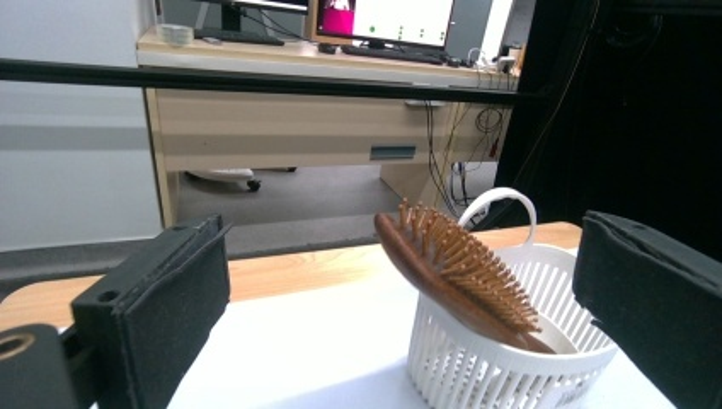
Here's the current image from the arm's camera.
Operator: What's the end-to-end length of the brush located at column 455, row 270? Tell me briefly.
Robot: My estimate is 11.5 cm.
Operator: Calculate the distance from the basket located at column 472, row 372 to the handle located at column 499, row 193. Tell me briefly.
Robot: My estimate is 13.4 cm.
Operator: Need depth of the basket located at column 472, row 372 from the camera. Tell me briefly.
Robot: It's roughly 24.3 cm from the lens.
